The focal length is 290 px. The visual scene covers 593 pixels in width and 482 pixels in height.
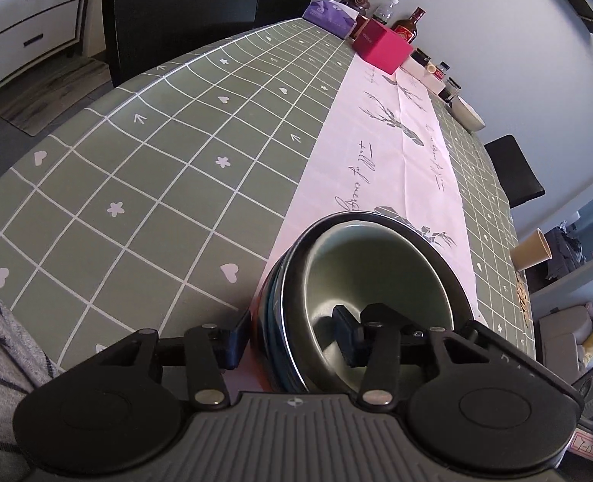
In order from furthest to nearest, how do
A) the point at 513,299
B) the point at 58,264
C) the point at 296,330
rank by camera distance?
the point at 513,299 > the point at 58,264 > the point at 296,330

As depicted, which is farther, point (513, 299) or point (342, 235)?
point (513, 299)

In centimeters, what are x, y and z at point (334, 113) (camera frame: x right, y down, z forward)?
(5.8, -19.3, 40.0)

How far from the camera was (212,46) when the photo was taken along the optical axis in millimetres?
353

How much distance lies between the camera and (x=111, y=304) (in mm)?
152

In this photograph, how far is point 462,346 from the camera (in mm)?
81

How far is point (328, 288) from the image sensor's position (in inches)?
7.04

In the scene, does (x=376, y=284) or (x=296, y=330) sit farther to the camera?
(x=376, y=284)

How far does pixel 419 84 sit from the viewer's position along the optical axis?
85.0 centimetres

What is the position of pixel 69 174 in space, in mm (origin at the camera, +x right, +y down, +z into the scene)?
(-182, -54, 172)

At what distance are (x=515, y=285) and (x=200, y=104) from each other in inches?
24.46

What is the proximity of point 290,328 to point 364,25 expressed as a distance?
96.3 cm

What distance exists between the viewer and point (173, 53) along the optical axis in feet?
1.060

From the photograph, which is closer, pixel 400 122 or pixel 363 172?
pixel 363 172

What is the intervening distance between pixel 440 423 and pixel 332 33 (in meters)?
0.940

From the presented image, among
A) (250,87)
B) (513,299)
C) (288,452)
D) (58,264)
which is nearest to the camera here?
(288,452)

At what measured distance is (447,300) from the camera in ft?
0.539

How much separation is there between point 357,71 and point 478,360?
0.682m

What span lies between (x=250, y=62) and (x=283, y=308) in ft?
1.337

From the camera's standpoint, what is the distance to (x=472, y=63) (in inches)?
32.48

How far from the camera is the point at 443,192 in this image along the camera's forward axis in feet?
1.462

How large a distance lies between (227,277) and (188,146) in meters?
0.131

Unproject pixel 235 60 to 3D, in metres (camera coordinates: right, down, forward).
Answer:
(-0.092, -0.274, 0.365)
